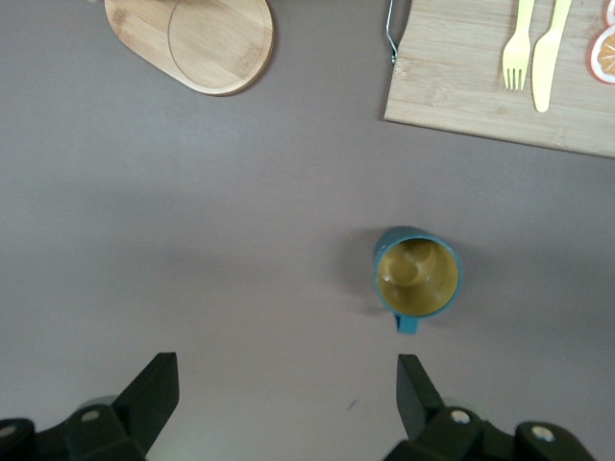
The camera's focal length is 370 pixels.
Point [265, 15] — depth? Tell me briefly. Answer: Seen from the camera, point [265, 15] lies at a depth of 422 mm.
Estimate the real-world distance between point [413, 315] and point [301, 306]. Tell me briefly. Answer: Straight-line distance, point [413, 315] to point [301, 306]: 144 mm.
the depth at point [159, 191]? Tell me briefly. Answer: The camera is separated from point [159, 191] by 481 mm.
